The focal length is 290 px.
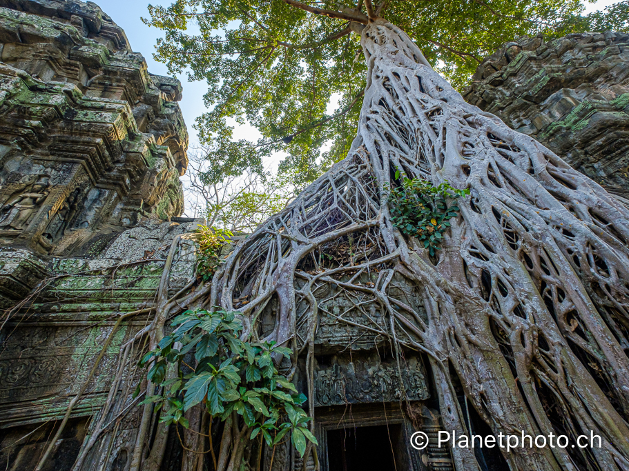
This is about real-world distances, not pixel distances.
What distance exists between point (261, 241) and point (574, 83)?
204 inches

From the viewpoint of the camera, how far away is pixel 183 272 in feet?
7.60

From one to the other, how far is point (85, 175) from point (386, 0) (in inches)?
240

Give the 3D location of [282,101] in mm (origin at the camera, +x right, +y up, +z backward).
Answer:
(-731, 3047, -6631)

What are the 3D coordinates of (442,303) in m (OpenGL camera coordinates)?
(0.88, -0.47, -1.96)

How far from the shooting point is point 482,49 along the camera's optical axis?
6.41m

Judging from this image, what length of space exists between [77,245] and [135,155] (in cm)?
111

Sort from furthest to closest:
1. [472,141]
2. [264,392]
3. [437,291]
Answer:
[472,141] > [437,291] > [264,392]

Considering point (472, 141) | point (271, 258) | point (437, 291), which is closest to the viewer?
point (437, 291)

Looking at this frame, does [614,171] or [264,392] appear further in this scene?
[614,171]

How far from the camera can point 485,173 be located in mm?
2436

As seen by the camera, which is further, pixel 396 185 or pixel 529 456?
pixel 396 185

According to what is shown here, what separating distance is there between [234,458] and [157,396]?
0.50m

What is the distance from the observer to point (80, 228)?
2.78 m

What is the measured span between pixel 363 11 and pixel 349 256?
20.9ft

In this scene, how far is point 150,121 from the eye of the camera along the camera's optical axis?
431 centimetres

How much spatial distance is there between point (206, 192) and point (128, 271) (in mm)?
6018

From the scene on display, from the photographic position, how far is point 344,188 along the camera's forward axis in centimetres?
299

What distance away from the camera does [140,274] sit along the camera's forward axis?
2.29 m

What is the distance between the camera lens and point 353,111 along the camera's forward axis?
696cm

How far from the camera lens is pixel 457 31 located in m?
6.00

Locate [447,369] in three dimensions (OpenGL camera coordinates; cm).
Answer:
(82, -83, -178)

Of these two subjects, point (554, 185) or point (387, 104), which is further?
point (387, 104)
